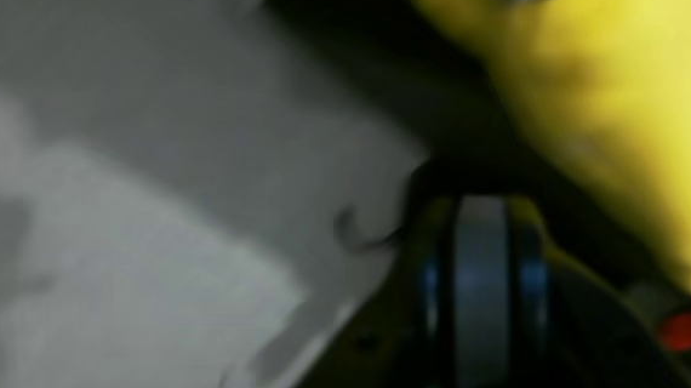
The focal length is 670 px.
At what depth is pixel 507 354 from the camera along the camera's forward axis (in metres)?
0.091

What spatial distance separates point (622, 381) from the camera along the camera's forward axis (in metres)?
0.068

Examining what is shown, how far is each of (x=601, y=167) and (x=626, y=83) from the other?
0.102ft

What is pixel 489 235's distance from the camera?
97 millimetres

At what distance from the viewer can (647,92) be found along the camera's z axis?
0.583 feet

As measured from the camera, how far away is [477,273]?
9.3 centimetres

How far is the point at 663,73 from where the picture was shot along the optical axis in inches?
7.03

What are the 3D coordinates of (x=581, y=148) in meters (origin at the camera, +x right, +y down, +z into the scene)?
(0.069, -0.014, 0.188)

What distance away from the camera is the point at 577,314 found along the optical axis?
82mm

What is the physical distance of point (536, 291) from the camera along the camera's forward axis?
90mm

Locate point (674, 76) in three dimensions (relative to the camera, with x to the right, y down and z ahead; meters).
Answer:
(0.094, -0.034, 0.181)

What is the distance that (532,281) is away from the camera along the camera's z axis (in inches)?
3.58

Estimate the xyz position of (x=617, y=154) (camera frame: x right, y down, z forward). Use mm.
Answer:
(80, -12, 188)
